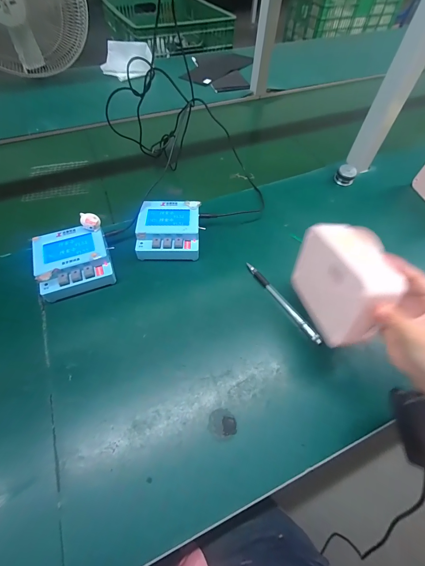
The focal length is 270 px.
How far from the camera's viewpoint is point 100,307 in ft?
1.309

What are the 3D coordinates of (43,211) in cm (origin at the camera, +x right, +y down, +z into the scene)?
(-36.3, -15.6, 55.4)

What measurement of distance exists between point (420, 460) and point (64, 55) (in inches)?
48.05

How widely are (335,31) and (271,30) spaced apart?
166.0 cm

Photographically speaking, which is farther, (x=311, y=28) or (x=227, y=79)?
(x=311, y=28)

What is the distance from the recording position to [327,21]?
1.696 metres

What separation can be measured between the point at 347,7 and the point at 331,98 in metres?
1.554

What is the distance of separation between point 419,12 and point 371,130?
0.169 metres

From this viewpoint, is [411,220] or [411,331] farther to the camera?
[411,220]

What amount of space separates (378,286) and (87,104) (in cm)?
102.2

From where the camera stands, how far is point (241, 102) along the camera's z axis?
810 mm

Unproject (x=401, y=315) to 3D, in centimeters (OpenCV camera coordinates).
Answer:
(18.3, 3.0, 26.5)

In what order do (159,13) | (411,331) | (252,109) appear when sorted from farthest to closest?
(159,13)
(252,109)
(411,331)

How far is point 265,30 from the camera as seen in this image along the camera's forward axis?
678 millimetres

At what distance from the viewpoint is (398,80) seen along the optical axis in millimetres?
448

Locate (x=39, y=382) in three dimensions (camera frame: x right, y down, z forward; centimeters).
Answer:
(-22.0, 12.5, 33.9)

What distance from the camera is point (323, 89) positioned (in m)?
0.823

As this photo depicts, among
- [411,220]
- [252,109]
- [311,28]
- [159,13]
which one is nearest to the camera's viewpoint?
[411,220]

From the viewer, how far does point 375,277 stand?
0.262 m

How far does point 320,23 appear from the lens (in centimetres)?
169.9

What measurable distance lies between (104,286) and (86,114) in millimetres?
770

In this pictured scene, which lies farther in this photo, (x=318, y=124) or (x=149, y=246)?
(x=318, y=124)

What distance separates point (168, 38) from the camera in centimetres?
108.6
